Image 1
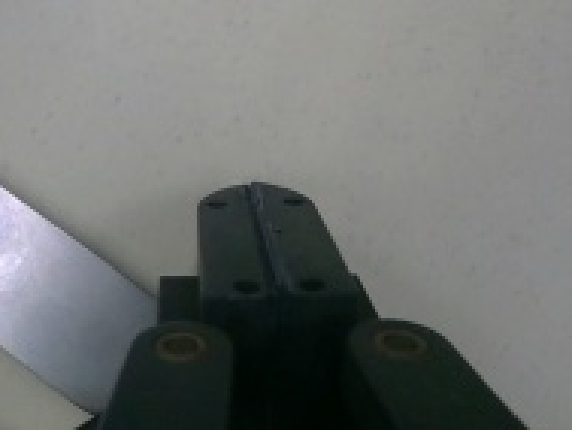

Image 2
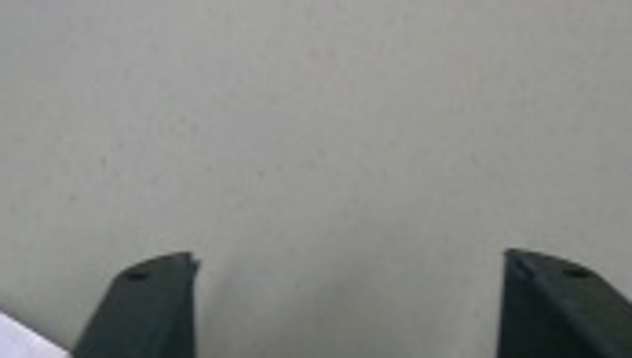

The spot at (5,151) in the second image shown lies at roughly 0.13 meters from the camera.
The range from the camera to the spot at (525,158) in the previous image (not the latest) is 0.14 meters.
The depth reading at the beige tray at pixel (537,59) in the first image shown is 0.14 meters.
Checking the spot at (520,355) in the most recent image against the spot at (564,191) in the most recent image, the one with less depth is the spot at (520,355) in the most recent image.
